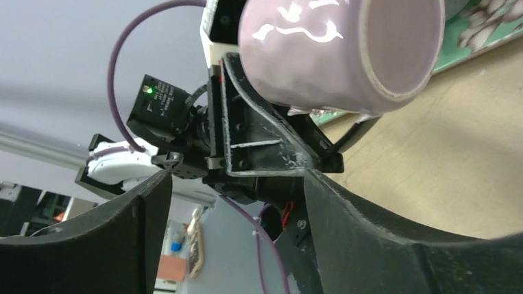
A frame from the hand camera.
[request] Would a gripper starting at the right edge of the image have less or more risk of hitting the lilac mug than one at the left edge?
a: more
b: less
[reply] a
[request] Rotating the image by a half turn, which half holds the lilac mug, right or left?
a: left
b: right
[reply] a
